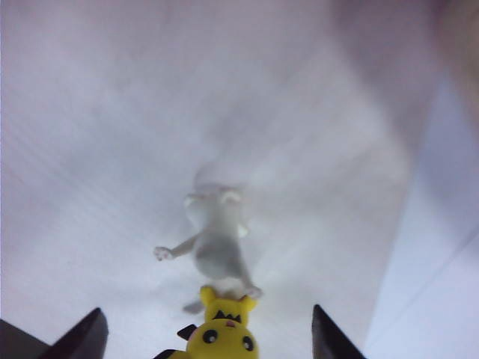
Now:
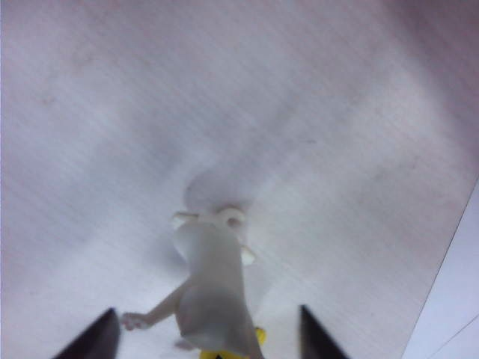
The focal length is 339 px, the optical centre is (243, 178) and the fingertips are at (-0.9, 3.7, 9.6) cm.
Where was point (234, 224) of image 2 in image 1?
[232, 202]
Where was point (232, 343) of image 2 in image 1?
[231, 266]
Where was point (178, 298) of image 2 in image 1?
[193, 242]
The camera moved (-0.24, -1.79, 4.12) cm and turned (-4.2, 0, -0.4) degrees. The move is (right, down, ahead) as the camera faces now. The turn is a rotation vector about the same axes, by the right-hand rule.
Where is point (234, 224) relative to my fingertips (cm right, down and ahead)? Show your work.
Same point in image 1: (232, 202)
Lens distortion: small
Corrected for the turn = (232, 202) rotated by (4.2, 0, 0.4) degrees = (232, 177)
Disparity in y = 177 - 224 = -47 px
Pixels from centre = 177 - 178 = -1 px
Depth = (focal length · move down - pixels from centre · move ahead) / disparity = (339 · (-1.79) - (-1) · 4.12) / (-47) = (-606.81 - (-4.12)) / (-47) = -602.69 / (-47) = 12.8 cm
Right of the camera = (x - centre x) · depth / focal length = (234 - 243) · 12.8 / 339 = -0.3 cm
Down from the camera = (y - centre y) · depth / focal length = (224 - 178) · 12.8 / 339 = 1.7 cm
From the fingertips = (right, down, depth) - fingertips = (-0.3, 1.7, 12.8) - (-0.9, 3.7, 9.6) = (0.6, -2.0, 3.2) cm
Between the fingers? no
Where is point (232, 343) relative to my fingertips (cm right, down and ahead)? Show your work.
Same point in image 1: (231, 266)
Lens distortion: small
Corrected for the turn = (231, 266) rotated by (4.2, 0, 0.4) degrees = (231, 240)
Disparity in y = 240 - 343 = -103 px
Pixels from centre = 240 - 178 = 62 px
Depth = (focal length · move down - pixels from centre · move ahead) / disparity = (339 · (-1.79) - 62 · 4.12) / (-103) = (-606.81 - 255.44) / (-103) = -862.25 / (-103) = 8.4 cm
Right of the camera = (x - centre x) · depth / focal length = (232 - 243) · 8.4 / 339 = -0.3 cm
Down from the camera = (y - centre y) · depth / focal length = (343 - 178) · 8.4 / 339 = 4.1 cm
From the fingertips = (right, down, depth) - fingertips = (-0.3, 4.1, 8.4) - (-0.9, 3.7, 9.6) = (0.6, 0.4, -1.2) cm
Between the fingers? yes
